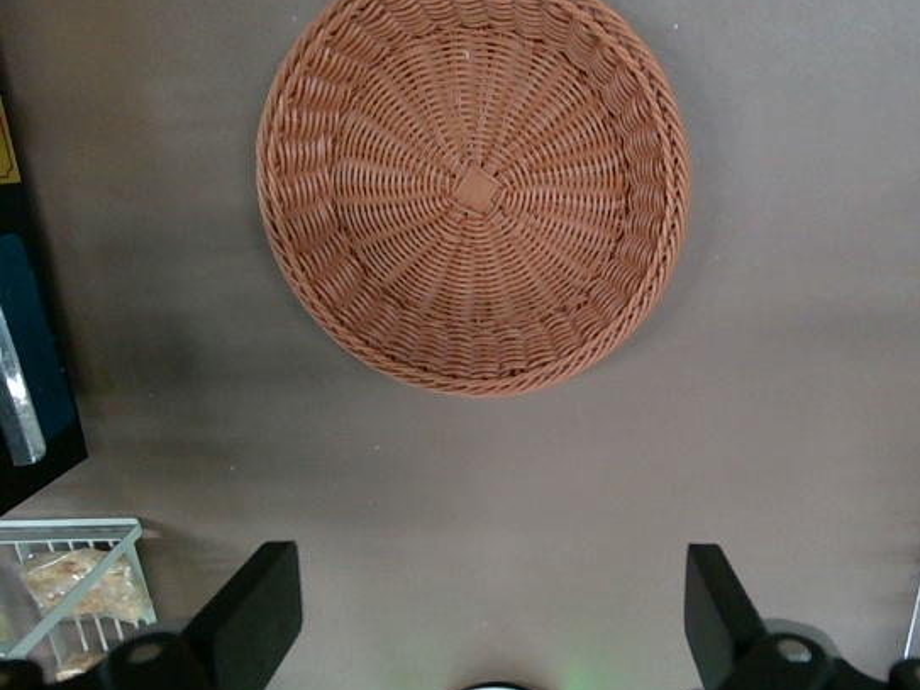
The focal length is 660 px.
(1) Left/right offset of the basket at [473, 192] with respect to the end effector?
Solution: Left: 4.0 cm.
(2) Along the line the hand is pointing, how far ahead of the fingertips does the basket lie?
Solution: 34.1 cm.
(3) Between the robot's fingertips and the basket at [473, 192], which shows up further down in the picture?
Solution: The robot's fingertips.
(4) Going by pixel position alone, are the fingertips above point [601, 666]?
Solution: Yes.
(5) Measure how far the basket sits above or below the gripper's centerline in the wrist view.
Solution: Up: 10.8 cm.
